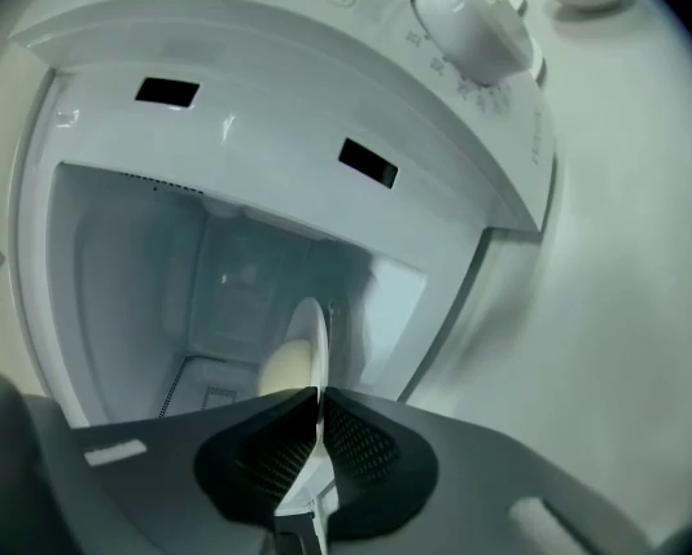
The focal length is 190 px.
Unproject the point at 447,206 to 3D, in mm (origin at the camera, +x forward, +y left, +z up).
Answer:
(93, -52, 36)

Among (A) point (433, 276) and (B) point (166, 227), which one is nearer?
(A) point (433, 276)

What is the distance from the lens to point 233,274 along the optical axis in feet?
1.007

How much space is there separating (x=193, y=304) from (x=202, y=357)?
105 millimetres

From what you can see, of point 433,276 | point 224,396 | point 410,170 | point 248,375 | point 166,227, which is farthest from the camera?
point 248,375

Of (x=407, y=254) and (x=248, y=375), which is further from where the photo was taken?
(x=248, y=375)

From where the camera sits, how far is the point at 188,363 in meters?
0.264

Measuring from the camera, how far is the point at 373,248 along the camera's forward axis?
0.279 feet

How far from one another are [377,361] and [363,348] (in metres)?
0.017

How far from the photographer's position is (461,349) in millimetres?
113

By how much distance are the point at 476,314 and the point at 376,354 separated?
0.069m

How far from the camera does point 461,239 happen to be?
0.333ft

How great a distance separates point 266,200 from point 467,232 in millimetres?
103

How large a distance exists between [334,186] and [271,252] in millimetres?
275

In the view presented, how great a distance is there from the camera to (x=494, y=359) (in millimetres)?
93

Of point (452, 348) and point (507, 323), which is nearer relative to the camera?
point (507, 323)

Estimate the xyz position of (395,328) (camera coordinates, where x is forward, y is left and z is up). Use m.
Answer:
(0.109, -0.029, -0.029)

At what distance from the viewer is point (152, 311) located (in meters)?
0.183

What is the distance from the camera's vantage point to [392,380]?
11.4 cm

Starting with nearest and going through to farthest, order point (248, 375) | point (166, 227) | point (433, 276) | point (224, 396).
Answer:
1. point (433, 276)
2. point (166, 227)
3. point (224, 396)
4. point (248, 375)

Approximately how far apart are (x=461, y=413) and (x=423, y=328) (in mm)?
60

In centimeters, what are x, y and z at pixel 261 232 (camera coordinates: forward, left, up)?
(30.4, 14.0, 7.6)

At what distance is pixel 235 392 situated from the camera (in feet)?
0.936
